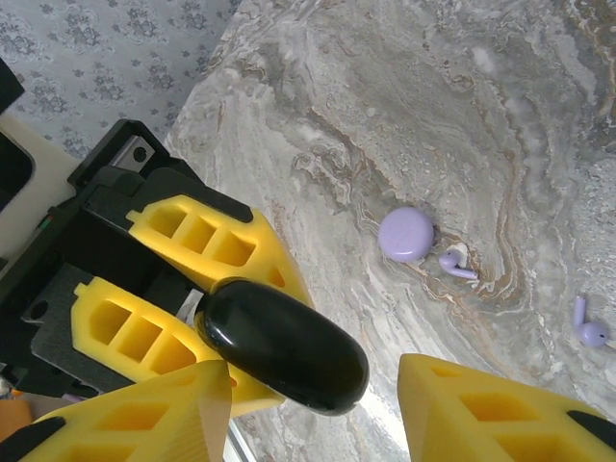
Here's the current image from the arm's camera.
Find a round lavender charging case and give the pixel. x=405, y=235
